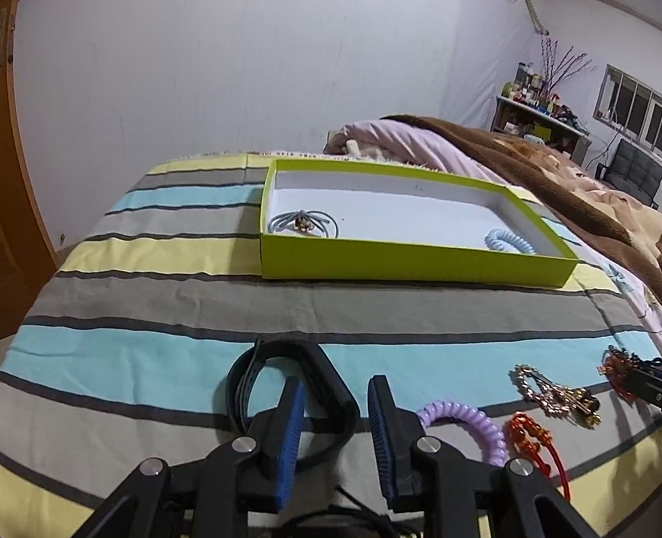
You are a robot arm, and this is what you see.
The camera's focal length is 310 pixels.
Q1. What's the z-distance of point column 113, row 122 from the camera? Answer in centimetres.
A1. 79.9cm

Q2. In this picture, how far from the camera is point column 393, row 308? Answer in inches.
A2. 7.6in

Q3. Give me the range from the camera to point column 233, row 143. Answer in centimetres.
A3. 113.4cm

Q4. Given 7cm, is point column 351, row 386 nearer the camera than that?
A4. no

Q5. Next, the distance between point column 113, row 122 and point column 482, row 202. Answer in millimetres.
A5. 1135mm

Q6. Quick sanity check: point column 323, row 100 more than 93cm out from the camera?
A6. yes

